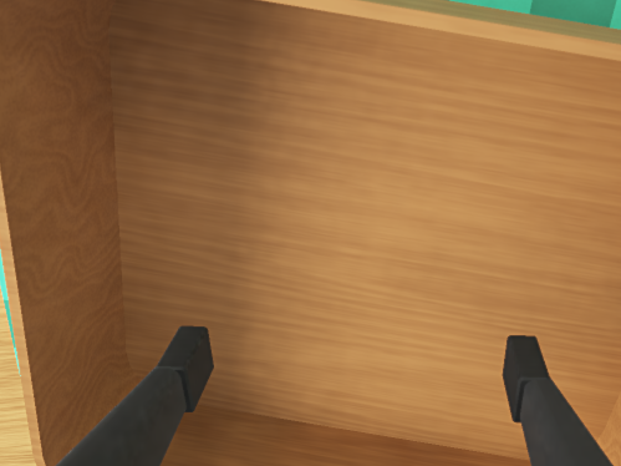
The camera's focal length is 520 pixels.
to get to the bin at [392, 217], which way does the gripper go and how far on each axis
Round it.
Right: 1 centimetre, up: 1 centimetre and forward: 5 centimetres.
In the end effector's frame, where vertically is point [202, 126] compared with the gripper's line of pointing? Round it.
Up: 4 centimetres.
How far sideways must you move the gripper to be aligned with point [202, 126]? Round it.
Left: 5 centimetres.
